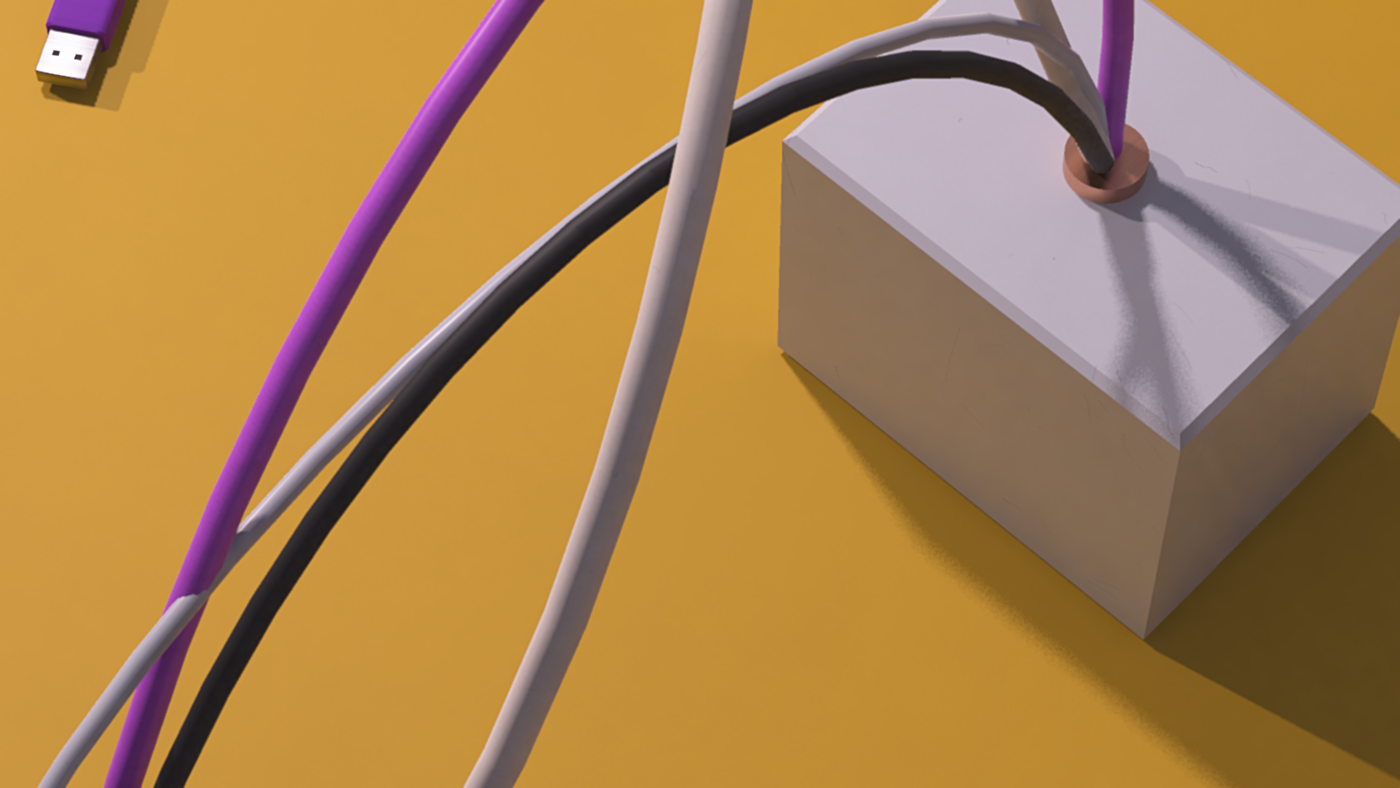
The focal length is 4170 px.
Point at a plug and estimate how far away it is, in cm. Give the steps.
Position in the image: (77, 40)
Opposite edges: (46, 27), (107, 49)
Apparent size = sqrt((107 - 46)^2 + (49 - 27)^2) = 65 px
True size: about 1.5 cm
Depth = focal length * true size / apparent size = 4170 * 1.5 / 65 = 96.2 cm
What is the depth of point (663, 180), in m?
0.65
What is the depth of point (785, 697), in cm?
87.8
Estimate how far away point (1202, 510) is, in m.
0.85
